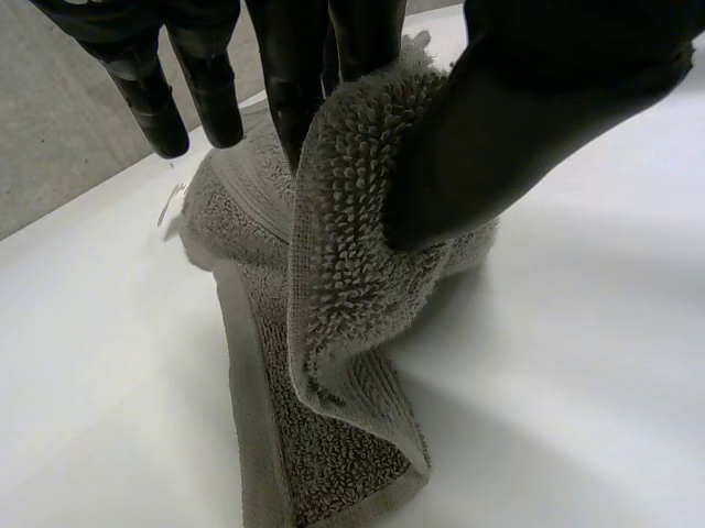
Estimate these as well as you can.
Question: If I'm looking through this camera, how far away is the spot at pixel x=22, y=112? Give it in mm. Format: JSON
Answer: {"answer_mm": 592}

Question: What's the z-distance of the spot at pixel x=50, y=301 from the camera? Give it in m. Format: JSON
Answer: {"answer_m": 0.40}

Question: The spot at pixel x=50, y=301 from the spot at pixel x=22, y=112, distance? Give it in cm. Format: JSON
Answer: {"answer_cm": 36}

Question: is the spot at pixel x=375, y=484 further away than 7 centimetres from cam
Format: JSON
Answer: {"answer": true}

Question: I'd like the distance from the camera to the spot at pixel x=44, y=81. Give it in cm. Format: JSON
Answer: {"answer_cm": 60}

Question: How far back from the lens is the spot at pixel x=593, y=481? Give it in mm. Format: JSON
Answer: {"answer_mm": 155}

